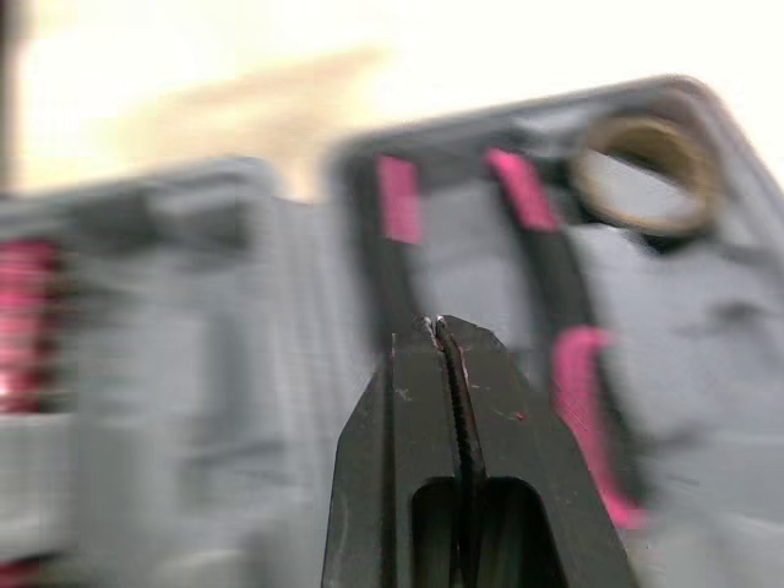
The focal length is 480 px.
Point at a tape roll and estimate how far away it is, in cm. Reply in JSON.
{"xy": [646, 140], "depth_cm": 14.0}
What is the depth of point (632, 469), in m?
0.102
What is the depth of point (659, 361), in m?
0.116
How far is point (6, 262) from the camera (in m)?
0.124
